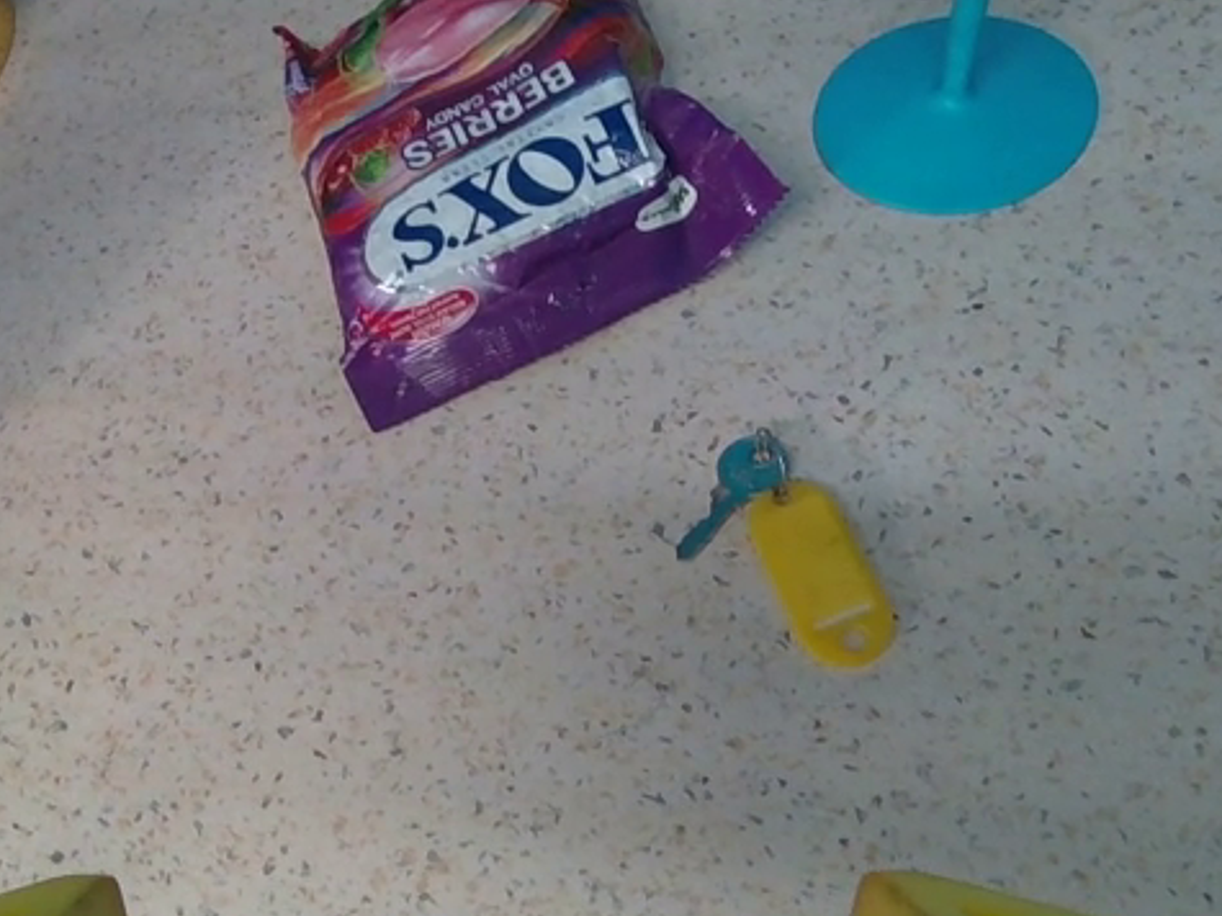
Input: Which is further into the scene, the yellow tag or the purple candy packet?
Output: the purple candy packet
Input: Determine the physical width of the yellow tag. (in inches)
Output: 0.8 in
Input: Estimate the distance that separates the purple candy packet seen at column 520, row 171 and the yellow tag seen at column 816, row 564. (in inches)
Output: 5.3 in
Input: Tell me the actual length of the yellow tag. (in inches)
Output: 1.8 in
